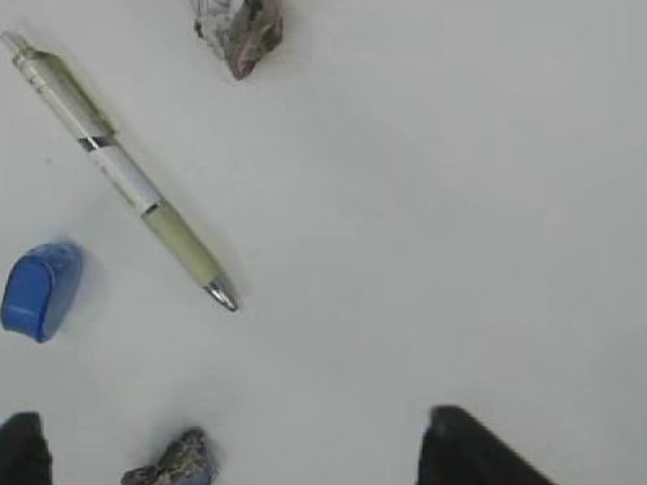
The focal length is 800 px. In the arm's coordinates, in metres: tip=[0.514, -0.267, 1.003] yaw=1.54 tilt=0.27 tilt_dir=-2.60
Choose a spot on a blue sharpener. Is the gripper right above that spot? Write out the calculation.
Blue sharpener: pixel (44, 280)
Where the gripper would land: (296, 223)
Gap right in the picture ≈ -0.096 m
Gap up in the picture ≈ -0.018 m
Picture right, in the arm's axes = (cos(yaw), sin(yaw)) = (cos(1.54), sin(1.54)) = (0.031, 1.000)
Picture up, in the arm's axes = (-sin(yaw), cos(yaw)) = (-1.000, 0.031)
Move = gap right × picture right + gap up × picture up = -0.096 × (0.031, 1.000) + (-0.018) × (-1.000, 0.031) = (0.015, -0.097) m
New position = tip + move = (0.514, -0.267) + (0.015, -0.097) = (0.529, -0.364) m
Distance to move = √(0.015² + (-0.097)²) = 0.098 m
Lined up (within 0.02 m)? 0.098 ≥ 0.02, so no
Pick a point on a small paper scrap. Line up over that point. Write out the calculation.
Small paper scrap: pixel (239, 15)
Where the gripper would land: (296, 223)
Gap right in the picture ≈ -0.022 m
Gap up in the picture ≈ 0.081 m
Picture right, in the arm's axes = (cos(yaw), sin(yaw)) = (cos(1.54), sin(1.54)) = (0.031, 1.000)
Picture up, in the arm's axes = (-sin(yaw), cos(yaw)) = (-1.000, 0.031)
Move = gap right × picture right + gap up × picture up = -0.022 × (0.031, 1.000) + 0.081 × (-1.000, 0.031) = (-0.082, -0.019) m
New position = tip + move = (0.514, -0.267) + (-0.082, -0.019) = (0.432, -0.286) m
Distance to move = √((-0.082)² + (-0.019)²) = 0.084 m
Lined up before the move (within 0.02 m)? 0.084 ≥ 0.02, so no
